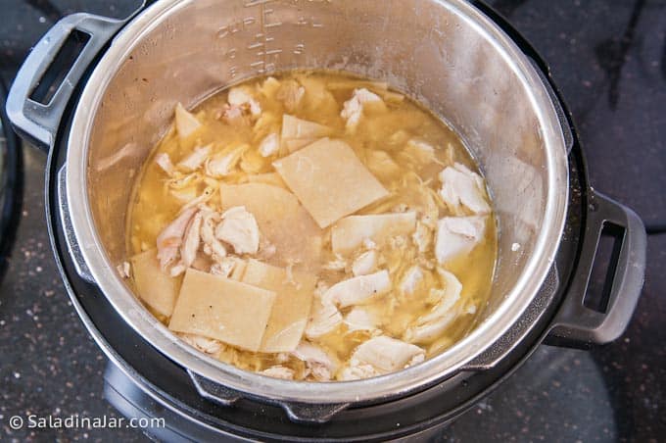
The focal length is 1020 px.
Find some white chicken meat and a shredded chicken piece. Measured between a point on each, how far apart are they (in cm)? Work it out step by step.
White chicken meat: at (357, 289), depth ~ 55.2 cm
Shredded chicken piece: at (384, 355), depth ~ 52.9 cm
Offset across the image ~ 3.5 cm
Depth offset = 55.2 - 52.9 = 2.3 cm
Total distance = sqrt(offset across the image**2 + depth offset**2) = sqrt(3.5**2 + 2.3**2) = 4.2 cm
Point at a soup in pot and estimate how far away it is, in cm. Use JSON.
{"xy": [312, 230], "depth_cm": 57.4}
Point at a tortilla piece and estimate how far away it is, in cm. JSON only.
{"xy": [329, 180], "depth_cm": 58.5}
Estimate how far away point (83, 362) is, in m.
0.607
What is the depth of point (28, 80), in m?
0.523
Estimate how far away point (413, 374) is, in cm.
45.2
